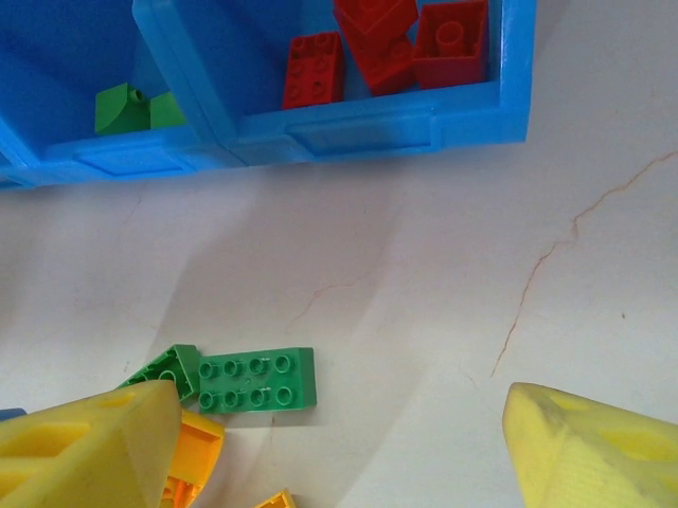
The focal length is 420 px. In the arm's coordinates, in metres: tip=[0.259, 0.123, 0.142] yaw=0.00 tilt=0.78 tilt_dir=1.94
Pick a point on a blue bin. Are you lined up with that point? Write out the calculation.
Blue bin: at (360, 132)
Spot straight below the gripper: (427, 379)
Error right in the image ≈ -0.020 m
Error up in the image ≈ 0.119 m
Image right, in the arm's axes = (cos(yaw), sin(yaw)) = (cos(0.00), sin(0.00)) = (1.000, 0.000)
Image up, in the arm's axes = (-sin(yaw), cos(yaw)) = (0.000, 1.000)
Move = error right * image right + error up * image up = -0.020 * (1.000, 0.000) + 0.119 * (0.000, 1.000) = (-0.020, 0.119) m
Goal = tip + move = (0.259, 0.123) + (-0.020, 0.119) = (0.239, 0.242) m
Length of the move = sqrt((-0.020)^2 + 0.119^2) = 0.121 m
Lined up (within 0.02 m)? 0.121 >= 0.02, so no
